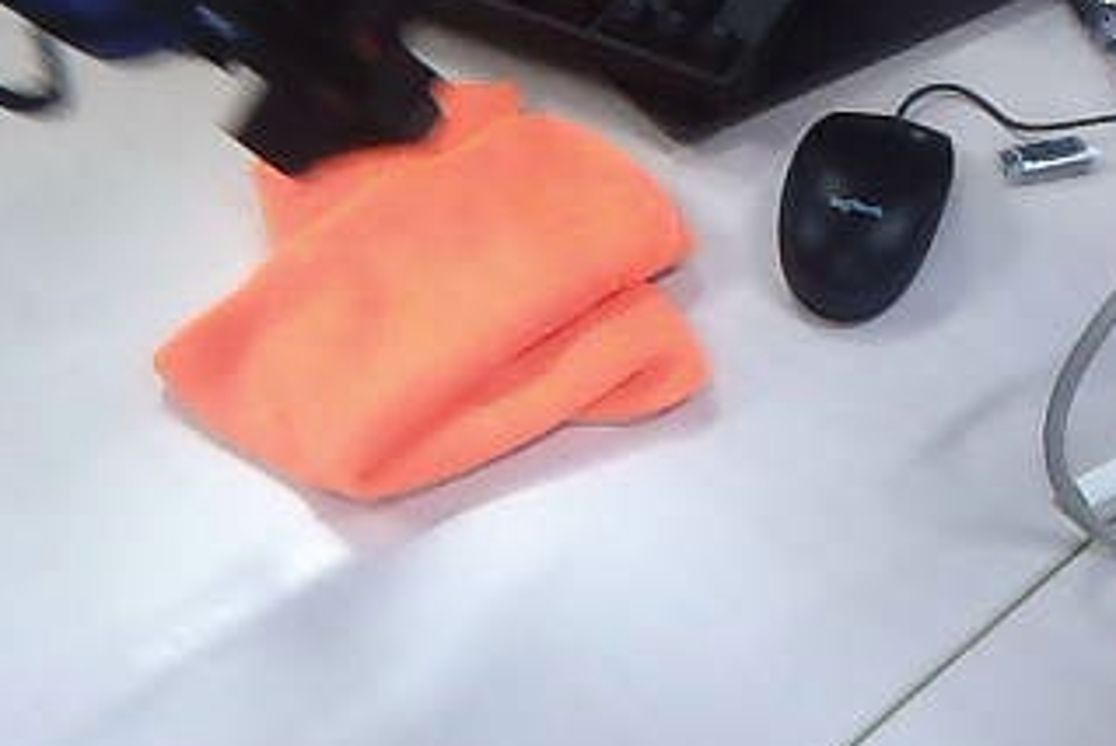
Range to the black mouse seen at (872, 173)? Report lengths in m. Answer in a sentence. The black mouse seen at (872, 173) has a depth from the camera of 0.60m.
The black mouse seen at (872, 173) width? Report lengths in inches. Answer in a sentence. The black mouse seen at (872, 173) is approximately 2in in width.
